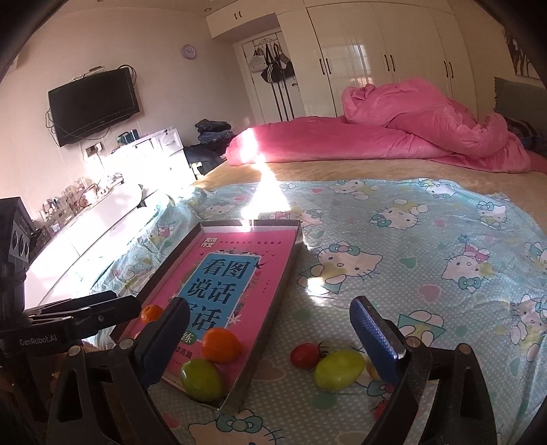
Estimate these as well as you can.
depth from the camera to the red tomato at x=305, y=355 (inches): 7.3
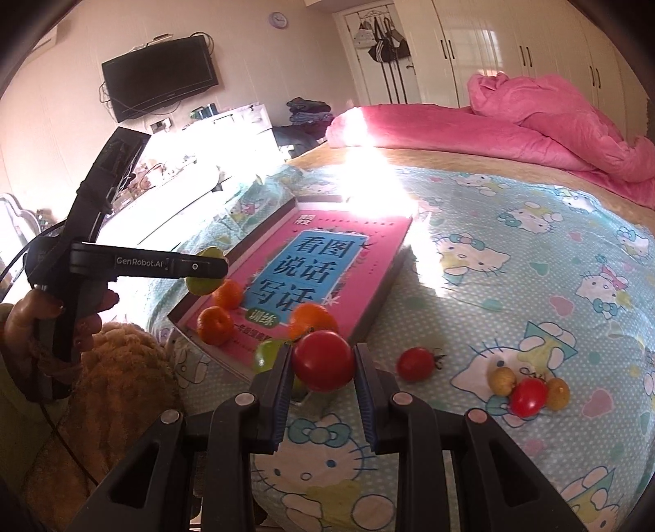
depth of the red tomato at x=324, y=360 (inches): 4.0
